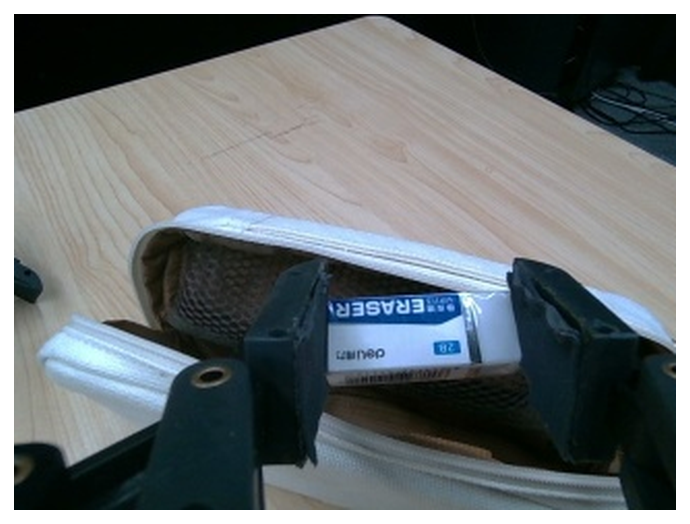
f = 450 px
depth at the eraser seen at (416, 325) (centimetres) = 10
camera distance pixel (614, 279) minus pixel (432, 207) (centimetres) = -5
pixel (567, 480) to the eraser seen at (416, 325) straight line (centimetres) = 5
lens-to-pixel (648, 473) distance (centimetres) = 6
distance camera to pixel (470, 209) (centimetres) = 32
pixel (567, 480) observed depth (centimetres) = 10
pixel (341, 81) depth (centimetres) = 45
